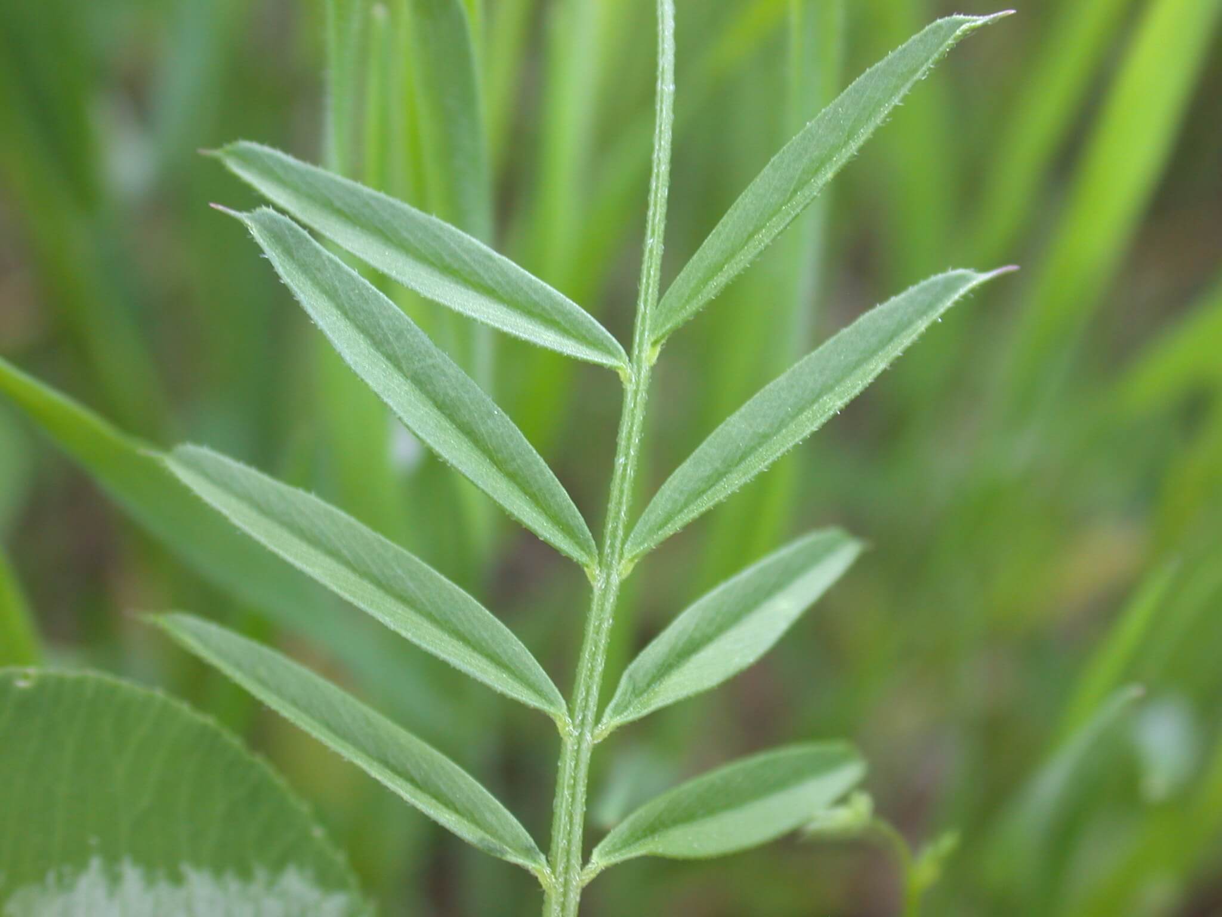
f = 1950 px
- What's the biggest dimension of the narrow green leaflet at column 425, row 255?
A. 1.7 inches
B. 0.4 inches
C. 3.5 inches
D. 0.8 inches
- D. 0.8 inches
- i need the depth for the narrow green leaflet at column 425, row 255
A. 3.5 inches
B. 5.6 inches
- A. 3.5 inches
